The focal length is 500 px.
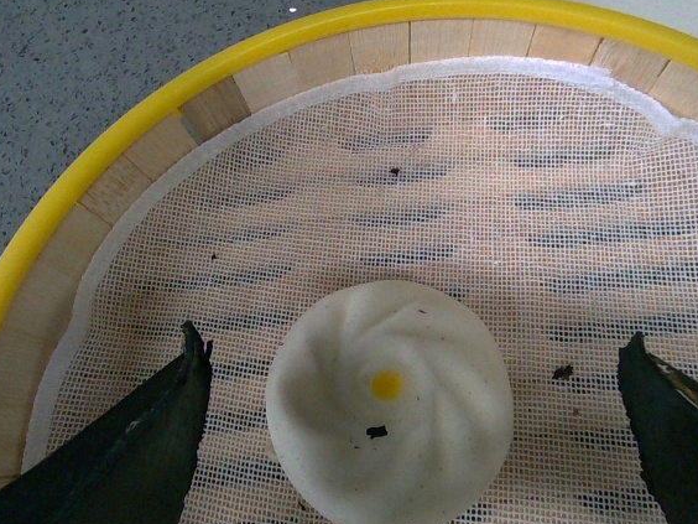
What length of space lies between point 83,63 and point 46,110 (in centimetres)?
2.8

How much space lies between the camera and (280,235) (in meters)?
0.152

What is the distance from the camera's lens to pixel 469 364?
10.5 cm

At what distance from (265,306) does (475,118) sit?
0.086m

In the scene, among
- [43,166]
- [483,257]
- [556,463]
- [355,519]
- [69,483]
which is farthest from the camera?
[43,166]

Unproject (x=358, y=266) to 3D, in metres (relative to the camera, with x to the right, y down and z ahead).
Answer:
(0.003, 0.001, 0.146)

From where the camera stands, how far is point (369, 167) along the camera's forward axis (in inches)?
6.15

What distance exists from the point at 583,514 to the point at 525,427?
0.075ft

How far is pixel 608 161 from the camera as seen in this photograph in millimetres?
143

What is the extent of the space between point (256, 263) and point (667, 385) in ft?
0.354

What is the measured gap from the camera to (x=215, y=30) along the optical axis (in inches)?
8.90

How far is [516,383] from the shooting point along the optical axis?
0.129 metres

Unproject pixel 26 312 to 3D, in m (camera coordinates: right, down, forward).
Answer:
(-0.078, 0.012, 0.122)

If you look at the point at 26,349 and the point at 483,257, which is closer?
the point at 26,349

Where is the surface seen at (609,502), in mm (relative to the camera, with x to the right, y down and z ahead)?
(62, 57, 115)

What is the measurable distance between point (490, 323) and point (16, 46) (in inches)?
10.10

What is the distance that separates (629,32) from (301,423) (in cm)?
12.5

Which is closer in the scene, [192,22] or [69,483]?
[69,483]

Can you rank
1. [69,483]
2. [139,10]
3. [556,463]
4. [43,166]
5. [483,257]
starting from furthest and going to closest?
[139,10]
[43,166]
[483,257]
[556,463]
[69,483]

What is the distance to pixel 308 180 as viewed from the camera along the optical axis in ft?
0.513

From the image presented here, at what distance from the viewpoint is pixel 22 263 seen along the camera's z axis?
12.0cm

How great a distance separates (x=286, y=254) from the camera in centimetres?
14.9

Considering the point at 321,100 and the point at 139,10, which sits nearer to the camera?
the point at 321,100
